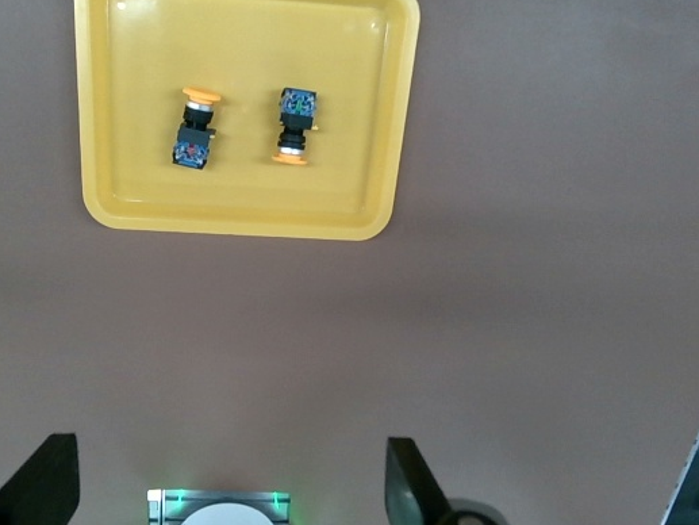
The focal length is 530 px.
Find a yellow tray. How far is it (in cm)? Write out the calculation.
Pixel: (165, 25)
Edges: (78, 89), (406, 107)
Size in pixels = √((406 − 78)² + (107 − 89)²) = 328 px
Physical size ≈ 33.4 cm
Depth = focal length × physical size / size in pixels = 530 × 33.4 / 328 = 54.0 cm
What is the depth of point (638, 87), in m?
0.574
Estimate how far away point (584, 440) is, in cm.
73.2
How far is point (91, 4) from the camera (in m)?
0.496
